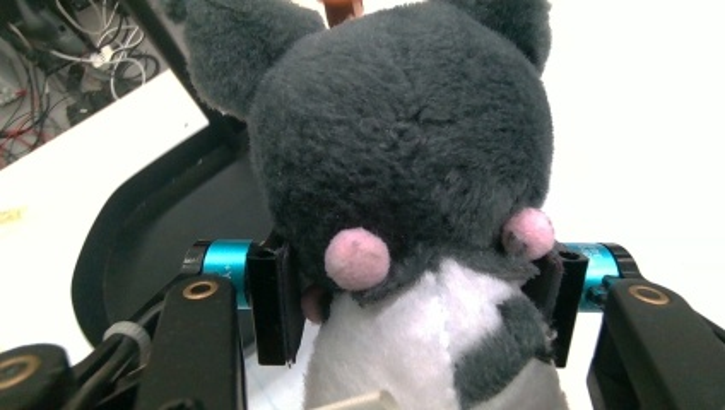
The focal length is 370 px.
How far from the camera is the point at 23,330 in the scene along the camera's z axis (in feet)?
0.858

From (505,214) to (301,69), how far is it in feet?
0.155

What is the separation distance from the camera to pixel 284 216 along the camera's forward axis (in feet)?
0.245

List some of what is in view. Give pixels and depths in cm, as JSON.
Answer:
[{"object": "plush toy", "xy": [411, 171], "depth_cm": 6.6}]

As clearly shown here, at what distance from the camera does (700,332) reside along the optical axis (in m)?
0.058

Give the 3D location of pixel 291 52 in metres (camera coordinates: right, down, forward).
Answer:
(-0.013, -0.029, 0.071)

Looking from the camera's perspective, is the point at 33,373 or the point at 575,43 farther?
the point at 575,43

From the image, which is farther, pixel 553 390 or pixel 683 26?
pixel 683 26

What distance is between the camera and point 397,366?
0.064 metres

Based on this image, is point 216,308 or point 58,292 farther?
point 58,292

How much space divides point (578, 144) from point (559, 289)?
10.51 inches

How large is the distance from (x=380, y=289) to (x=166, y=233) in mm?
262

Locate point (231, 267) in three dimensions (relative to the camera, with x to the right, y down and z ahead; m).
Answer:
(-0.029, 0.014, 0.083)

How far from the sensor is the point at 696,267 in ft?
0.848

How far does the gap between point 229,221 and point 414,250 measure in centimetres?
24.1

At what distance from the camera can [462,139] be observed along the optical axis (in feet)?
0.216

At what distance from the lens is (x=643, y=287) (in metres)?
0.070

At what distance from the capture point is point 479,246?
0.233 feet
